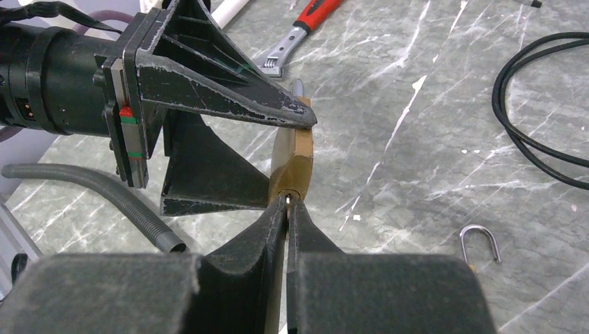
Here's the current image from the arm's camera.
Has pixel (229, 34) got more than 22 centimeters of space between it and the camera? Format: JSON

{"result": true}

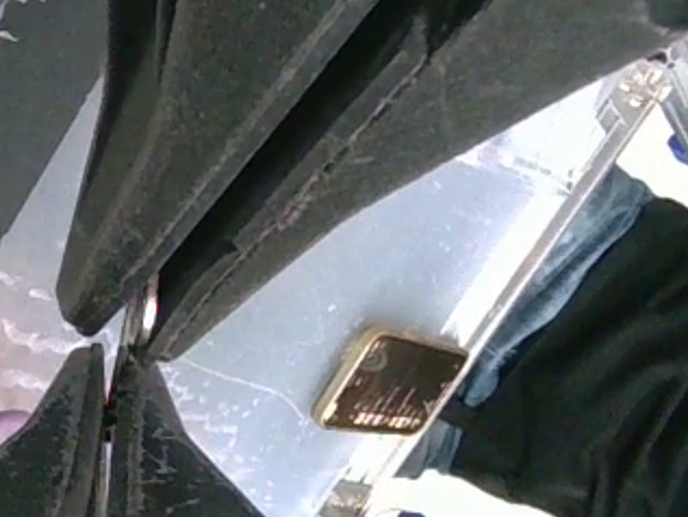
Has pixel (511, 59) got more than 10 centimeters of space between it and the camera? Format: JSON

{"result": false}

